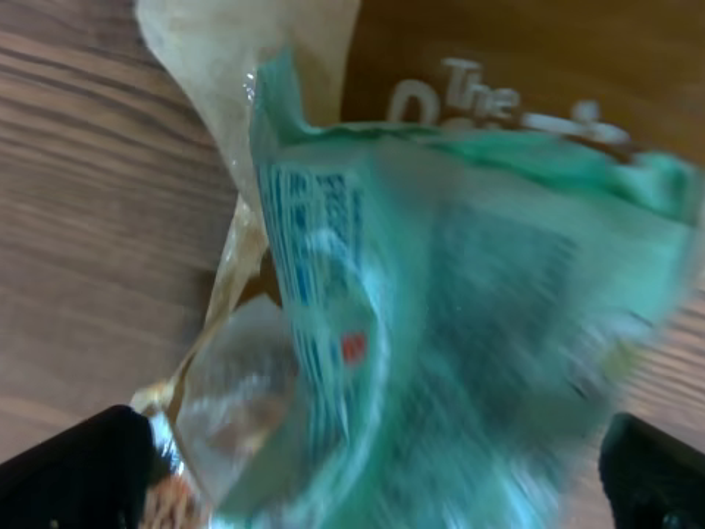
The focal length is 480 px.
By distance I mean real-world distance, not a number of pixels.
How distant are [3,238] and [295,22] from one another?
13.3 centimetres

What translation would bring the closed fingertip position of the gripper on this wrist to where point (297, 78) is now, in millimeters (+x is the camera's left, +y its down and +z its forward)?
(17, -80, 24)

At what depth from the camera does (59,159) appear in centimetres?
15.1

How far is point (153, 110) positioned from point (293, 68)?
45 mm

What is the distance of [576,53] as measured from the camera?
0.107 meters

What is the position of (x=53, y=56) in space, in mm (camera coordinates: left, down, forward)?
(82, -57, 134)

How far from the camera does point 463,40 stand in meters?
0.111

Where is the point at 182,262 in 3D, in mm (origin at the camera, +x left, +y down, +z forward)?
(56, -1, 162)

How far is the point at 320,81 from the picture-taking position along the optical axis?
121 millimetres

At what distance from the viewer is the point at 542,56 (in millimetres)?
109

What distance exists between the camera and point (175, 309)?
6.83 inches

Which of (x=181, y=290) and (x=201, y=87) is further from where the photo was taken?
(x=181, y=290)

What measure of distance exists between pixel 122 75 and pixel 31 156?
46 mm

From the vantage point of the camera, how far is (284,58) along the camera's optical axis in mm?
118

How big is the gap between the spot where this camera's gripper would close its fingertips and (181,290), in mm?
99

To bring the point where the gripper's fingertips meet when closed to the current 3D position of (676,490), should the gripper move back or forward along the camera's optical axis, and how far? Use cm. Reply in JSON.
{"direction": "back", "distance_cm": 2.4}

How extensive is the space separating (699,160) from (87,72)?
0.162 meters

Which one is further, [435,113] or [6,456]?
[6,456]

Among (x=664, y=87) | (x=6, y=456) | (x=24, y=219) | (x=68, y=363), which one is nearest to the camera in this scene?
(x=664, y=87)

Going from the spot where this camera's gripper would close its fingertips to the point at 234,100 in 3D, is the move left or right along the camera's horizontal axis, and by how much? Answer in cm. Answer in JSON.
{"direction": "left", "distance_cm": 3.2}

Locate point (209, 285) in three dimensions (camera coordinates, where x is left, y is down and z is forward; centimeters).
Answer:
(4.8, 0.7, 16.4)

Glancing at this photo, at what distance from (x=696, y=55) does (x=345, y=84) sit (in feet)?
0.264

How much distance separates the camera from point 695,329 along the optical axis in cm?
13.6

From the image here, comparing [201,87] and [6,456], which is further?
[6,456]

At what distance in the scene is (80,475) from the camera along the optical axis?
0.078 meters

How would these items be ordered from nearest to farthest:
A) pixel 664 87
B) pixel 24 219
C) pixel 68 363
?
1. pixel 664 87
2. pixel 24 219
3. pixel 68 363
